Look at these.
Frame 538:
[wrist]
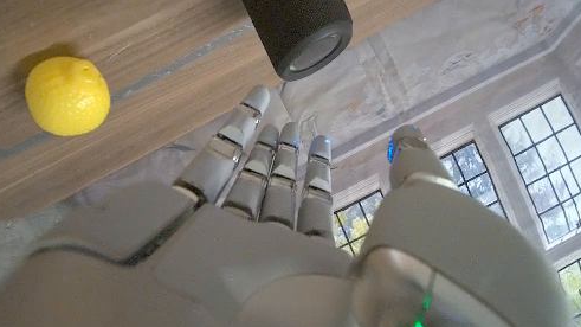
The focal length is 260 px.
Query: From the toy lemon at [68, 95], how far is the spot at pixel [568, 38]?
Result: ~95.6 cm
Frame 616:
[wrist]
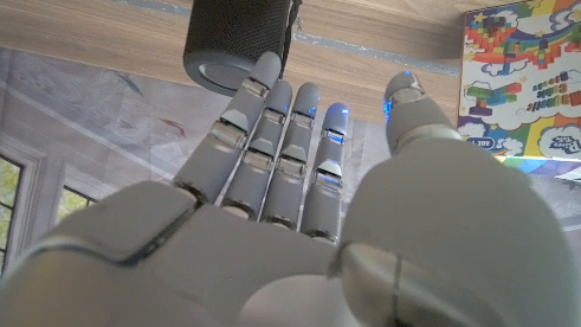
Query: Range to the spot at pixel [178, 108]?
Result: ~53.8 cm
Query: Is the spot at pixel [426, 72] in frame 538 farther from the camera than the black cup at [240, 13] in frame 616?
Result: Yes
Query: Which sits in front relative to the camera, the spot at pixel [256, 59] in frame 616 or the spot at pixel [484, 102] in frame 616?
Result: The spot at pixel [256, 59] in frame 616
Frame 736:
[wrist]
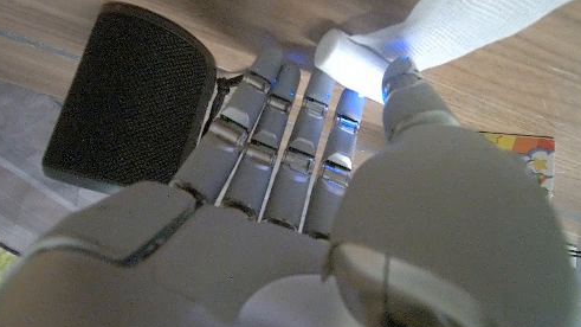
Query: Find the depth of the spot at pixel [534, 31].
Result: ~10.1 cm
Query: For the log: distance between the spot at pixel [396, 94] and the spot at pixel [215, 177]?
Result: ~7.2 cm
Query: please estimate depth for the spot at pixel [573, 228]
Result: ~42.0 cm
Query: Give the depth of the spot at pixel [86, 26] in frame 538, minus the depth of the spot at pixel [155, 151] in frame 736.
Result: 6.6 cm
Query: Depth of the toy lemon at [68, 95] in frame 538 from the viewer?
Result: ~21.6 cm
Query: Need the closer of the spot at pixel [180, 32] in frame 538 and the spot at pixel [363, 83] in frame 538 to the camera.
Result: The spot at pixel [180, 32] in frame 538
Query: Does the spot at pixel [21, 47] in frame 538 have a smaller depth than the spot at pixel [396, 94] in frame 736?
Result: No
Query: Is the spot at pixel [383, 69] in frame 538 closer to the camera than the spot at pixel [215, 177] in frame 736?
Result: No
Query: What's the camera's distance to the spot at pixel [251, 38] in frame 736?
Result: ~15.4 cm
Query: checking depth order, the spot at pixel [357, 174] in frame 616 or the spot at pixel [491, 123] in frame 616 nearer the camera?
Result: The spot at pixel [491, 123] in frame 616
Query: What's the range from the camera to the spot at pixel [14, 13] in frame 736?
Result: ~20.3 cm
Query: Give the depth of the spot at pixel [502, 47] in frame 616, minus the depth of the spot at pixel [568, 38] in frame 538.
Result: -39.0 cm
